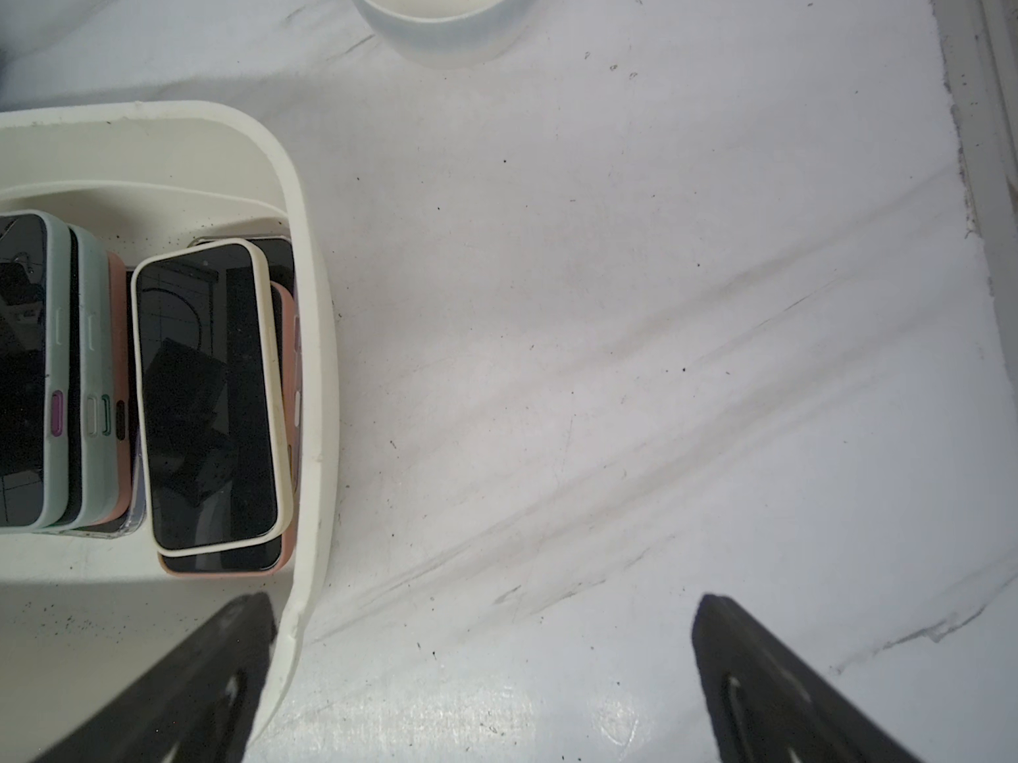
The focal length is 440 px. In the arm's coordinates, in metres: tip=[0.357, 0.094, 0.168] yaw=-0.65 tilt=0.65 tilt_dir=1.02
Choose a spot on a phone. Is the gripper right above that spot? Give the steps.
Phone: at (208, 366)
Where the gripper would land: (506, 522)
Offset right in the image ≈ -0.156 m
Offset up in the image ≈ 0.075 m
Image right, in the arm's axes = (cos(yaw), sin(yaw)) = (cos(-0.65), sin(-0.65)) = (0.796, -0.605)
Image up, in the arm's axes = (-sin(yaw), cos(yaw)) = (0.605, 0.796)
Move = offset right · image right + offset up · image up = -0.156 · (0.796, -0.605) + 0.075 · (0.605, 0.796) = (-0.079, 0.154) m
Target = tip + move = (0.357, 0.094) + (-0.079, 0.154) = (0.278, 0.248) m
Length of the move = √((-0.079)² + 0.154²) = 0.173 m
Lined up (within 0.02 m)? 0.173 ≥ 0.02, so no
